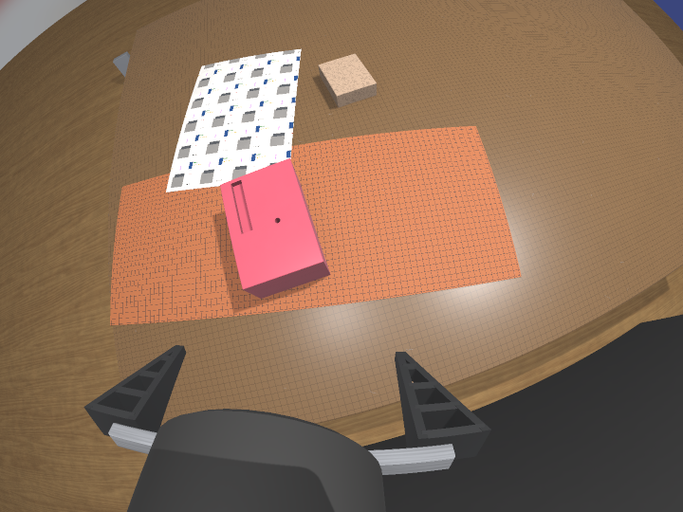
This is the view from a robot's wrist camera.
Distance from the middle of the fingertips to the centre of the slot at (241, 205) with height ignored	202 millimetres
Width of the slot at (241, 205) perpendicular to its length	15 millimetres
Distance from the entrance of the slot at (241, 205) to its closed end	9 millimetres
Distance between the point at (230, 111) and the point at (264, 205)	250 millimetres
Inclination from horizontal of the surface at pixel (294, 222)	0°
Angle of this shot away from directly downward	17°
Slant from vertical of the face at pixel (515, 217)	90°
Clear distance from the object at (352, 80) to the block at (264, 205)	147 millimetres
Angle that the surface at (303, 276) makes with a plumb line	0°
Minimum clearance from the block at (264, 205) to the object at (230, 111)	10 millimetres
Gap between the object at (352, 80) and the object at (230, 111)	39 millimetres
